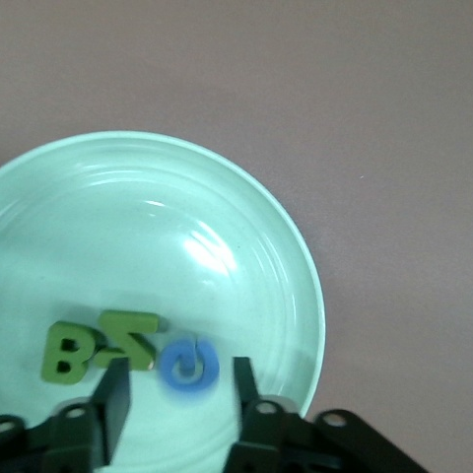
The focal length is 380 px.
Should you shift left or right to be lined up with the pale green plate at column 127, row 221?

left

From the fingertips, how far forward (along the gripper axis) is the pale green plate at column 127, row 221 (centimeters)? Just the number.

4.0

